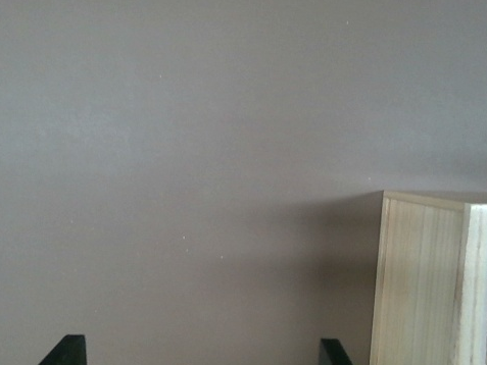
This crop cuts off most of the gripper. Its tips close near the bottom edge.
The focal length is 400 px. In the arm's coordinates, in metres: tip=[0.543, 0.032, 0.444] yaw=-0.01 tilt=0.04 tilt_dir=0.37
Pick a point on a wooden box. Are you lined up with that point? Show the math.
Wooden box: pixel (461, 327)
Where the gripper would land: (210, 231)
Offset right in the picture ≈ 0.270 m
Offset up in the picture ≈ -0.085 m
Picture right, in the arm's axes = (cos(yaw), sin(yaw)) = (cos(-0.01), sin(-0.01)) = (1.000, -0.010)
Picture up, in the arm's axes = (-sin(yaw), cos(yaw)) = (0.010, 1.000)
Move = offset right × picture right + offset up × picture up = 0.270 × (1.000, -0.010) + (-0.085) × (0.010, 1.000) = (0.269, -0.088) m
New position = tip + move = (0.543, 0.032) + (0.269, -0.088) = (0.812, -0.056) m
Distance to move = √(0.269² + (-0.088)²) = 0.283 m
Lined up (within 0.02 m)? 0.283 ≥ 0.02, so no
